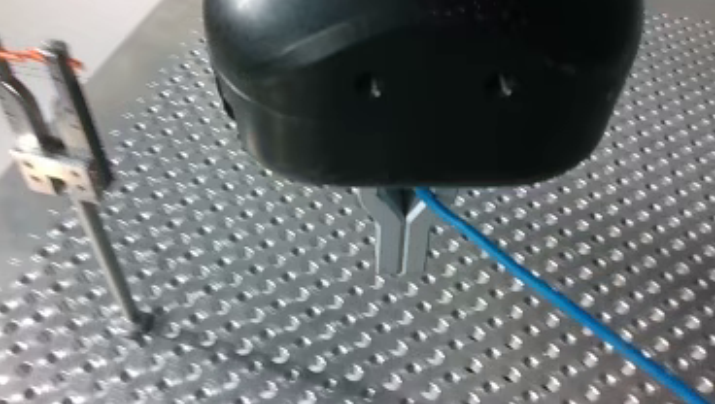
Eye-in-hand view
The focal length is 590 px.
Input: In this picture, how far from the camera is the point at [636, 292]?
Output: 353 millimeters
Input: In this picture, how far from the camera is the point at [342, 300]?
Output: 336 millimeters
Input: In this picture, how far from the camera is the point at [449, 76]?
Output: 79 millimeters
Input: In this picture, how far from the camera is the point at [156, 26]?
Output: 528 millimeters
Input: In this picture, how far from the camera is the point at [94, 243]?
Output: 266 millimeters
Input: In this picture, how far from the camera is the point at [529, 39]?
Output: 76 millimeters
